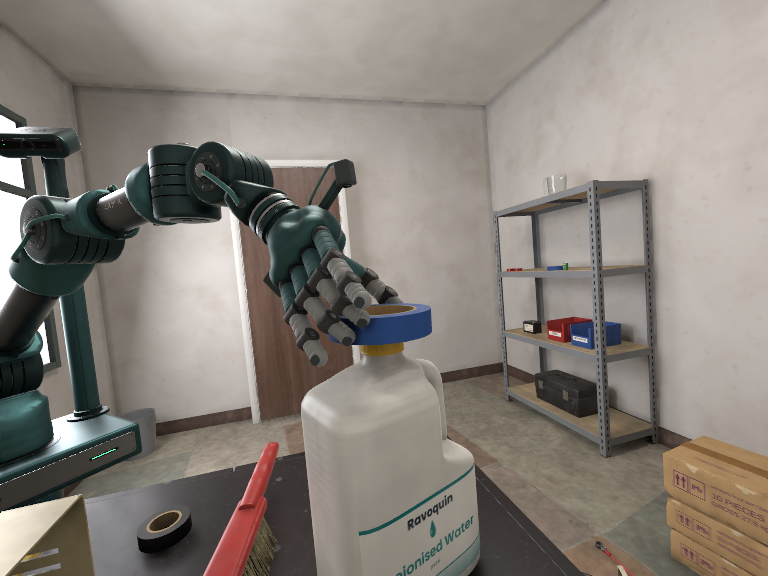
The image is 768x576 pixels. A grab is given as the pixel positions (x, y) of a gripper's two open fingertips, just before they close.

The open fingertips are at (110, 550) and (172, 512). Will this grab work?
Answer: No

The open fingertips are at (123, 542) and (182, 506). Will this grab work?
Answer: No

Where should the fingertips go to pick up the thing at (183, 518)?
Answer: [[128, 548], [200, 516]]

